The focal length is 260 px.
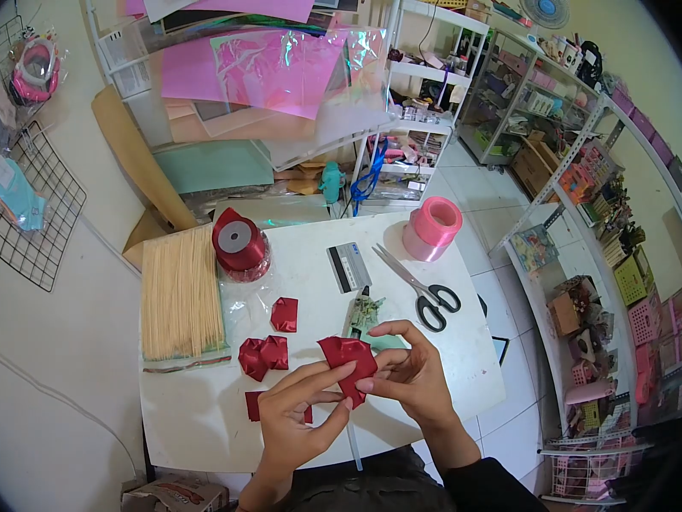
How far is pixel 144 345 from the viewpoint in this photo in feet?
0.995

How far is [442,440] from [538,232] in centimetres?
136.7

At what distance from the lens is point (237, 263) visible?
0.347 metres

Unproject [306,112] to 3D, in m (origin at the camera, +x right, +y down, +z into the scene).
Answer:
(-0.110, -0.483, 0.785)

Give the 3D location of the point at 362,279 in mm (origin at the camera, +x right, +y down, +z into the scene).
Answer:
(35, 38, 421)

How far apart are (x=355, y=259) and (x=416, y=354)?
22.9 cm

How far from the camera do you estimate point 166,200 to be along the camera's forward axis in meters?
0.886

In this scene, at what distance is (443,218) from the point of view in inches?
16.05

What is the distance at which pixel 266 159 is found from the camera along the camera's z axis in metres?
0.992

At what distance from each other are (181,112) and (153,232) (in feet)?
1.798

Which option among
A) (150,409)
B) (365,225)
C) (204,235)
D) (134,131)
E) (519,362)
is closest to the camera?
(150,409)

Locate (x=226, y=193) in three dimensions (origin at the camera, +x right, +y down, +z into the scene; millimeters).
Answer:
(-591, -323, 1245)

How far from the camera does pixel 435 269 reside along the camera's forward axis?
1.438ft

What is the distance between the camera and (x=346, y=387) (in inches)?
8.06

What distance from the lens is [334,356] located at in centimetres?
19.2

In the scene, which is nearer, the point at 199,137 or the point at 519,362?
the point at 199,137

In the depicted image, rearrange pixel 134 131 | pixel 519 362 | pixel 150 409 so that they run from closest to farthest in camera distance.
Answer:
pixel 150 409, pixel 134 131, pixel 519 362

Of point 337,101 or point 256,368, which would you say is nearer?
point 256,368

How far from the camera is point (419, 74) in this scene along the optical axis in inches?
29.21

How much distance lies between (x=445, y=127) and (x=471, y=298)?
0.822 metres

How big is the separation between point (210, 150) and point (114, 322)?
852mm

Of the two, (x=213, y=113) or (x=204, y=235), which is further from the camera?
(x=213, y=113)

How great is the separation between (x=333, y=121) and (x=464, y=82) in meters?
0.533
